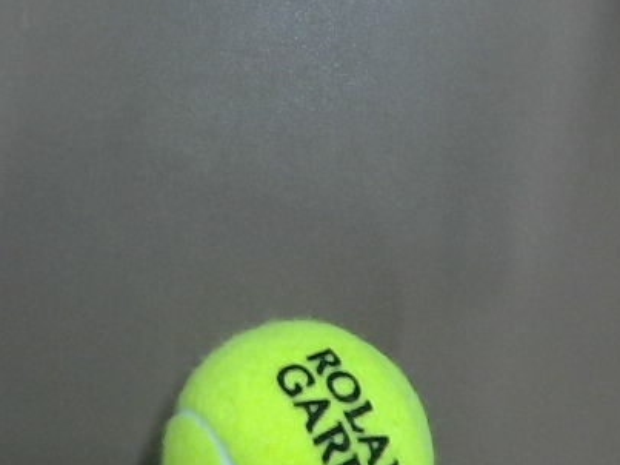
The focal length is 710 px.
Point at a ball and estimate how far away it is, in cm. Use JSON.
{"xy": [297, 445], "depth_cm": 15.1}
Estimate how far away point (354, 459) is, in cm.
15.2
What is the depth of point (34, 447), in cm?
20.0
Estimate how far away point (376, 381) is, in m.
0.17
